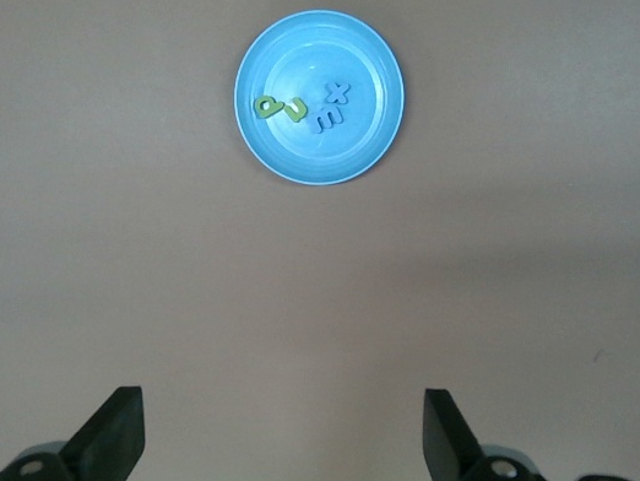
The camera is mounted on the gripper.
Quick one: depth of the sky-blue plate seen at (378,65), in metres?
0.557 metres.
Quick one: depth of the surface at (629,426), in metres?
0.650 metres.
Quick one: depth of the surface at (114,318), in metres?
0.648 metres.
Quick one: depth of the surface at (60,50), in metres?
0.580 metres.
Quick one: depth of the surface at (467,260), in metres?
0.612 metres.
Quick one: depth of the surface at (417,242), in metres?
0.610 metres.
